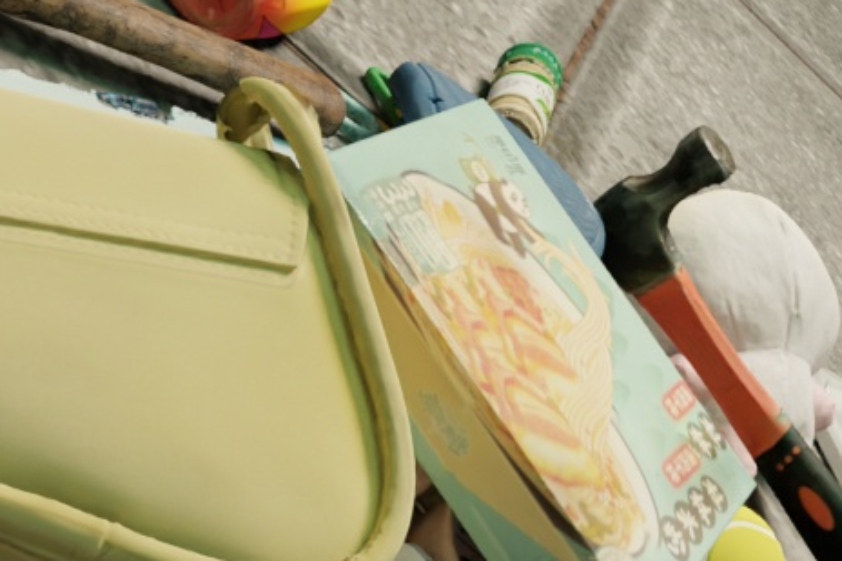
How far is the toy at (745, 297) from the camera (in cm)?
91.4
